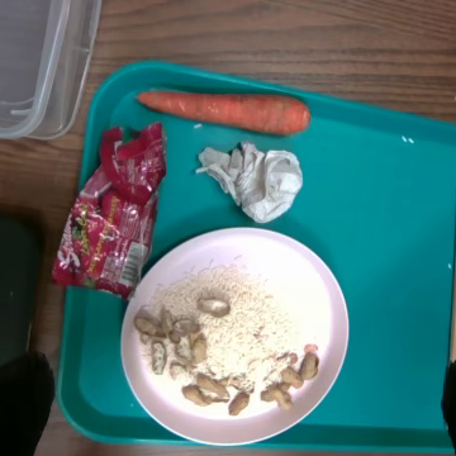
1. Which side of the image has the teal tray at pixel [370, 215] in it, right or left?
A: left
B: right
B
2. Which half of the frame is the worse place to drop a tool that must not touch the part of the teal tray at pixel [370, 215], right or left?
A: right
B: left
A
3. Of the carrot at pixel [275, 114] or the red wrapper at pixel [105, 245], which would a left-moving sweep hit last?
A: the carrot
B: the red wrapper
B
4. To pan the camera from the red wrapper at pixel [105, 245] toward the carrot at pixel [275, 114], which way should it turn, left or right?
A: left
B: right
B
